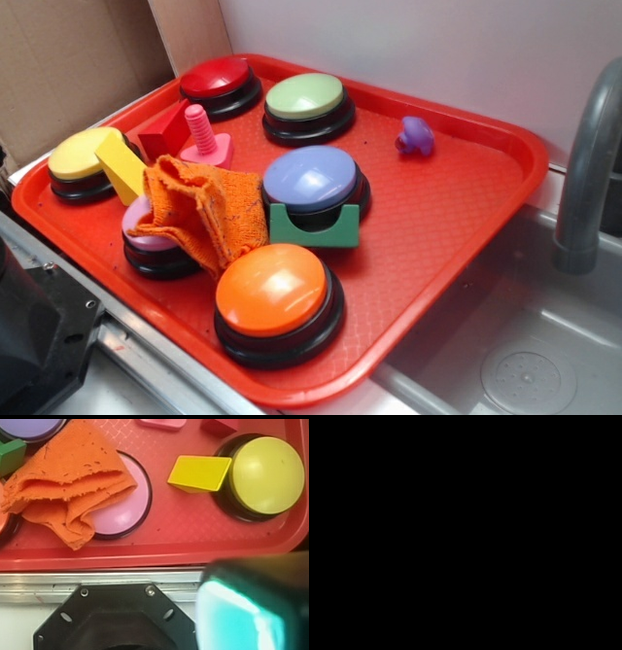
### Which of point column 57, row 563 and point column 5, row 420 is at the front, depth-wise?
point column 5, row 420

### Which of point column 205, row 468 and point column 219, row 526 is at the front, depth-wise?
point column 205, row 468

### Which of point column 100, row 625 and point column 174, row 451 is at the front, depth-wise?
point column 100, row 625

